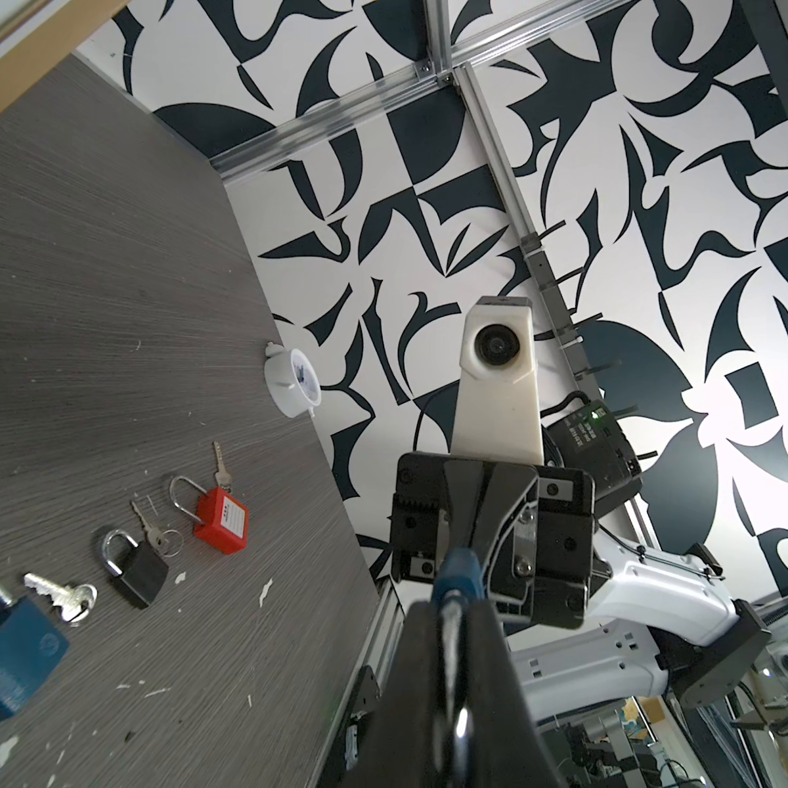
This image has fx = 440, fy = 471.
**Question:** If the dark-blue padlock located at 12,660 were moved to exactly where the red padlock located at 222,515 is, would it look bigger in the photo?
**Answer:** No

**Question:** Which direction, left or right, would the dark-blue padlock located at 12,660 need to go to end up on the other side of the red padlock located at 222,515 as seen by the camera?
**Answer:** Right

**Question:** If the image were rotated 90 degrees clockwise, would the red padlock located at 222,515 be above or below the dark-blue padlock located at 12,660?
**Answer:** Below

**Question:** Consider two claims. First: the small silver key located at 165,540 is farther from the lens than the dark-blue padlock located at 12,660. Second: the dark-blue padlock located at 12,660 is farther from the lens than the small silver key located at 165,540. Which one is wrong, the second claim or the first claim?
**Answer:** The second claim

